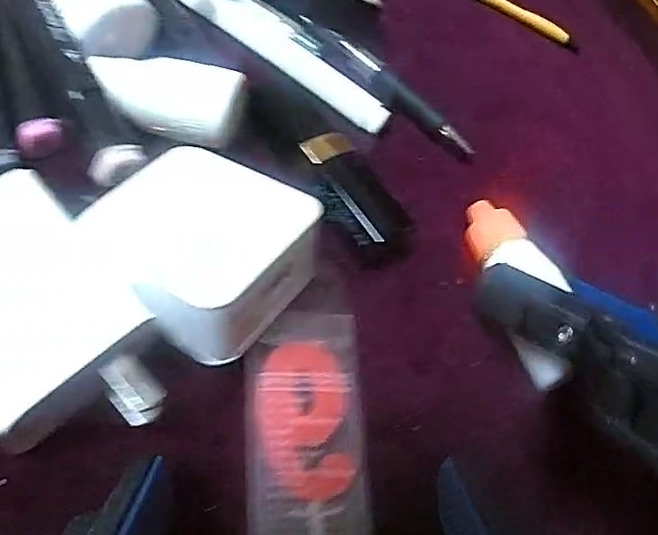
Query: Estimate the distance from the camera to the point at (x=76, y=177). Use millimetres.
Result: 160
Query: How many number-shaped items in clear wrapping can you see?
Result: Just one
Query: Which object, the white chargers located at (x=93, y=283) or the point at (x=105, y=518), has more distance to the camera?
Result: white chargers located at (x=93, y=283)
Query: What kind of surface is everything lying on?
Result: The things are lying on a dark maroon surface that looks like cloth.
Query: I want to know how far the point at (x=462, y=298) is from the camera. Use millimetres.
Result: 187
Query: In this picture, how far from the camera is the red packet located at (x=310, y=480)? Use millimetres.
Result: 129
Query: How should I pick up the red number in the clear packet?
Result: Gently, so it doesn't bend or snap
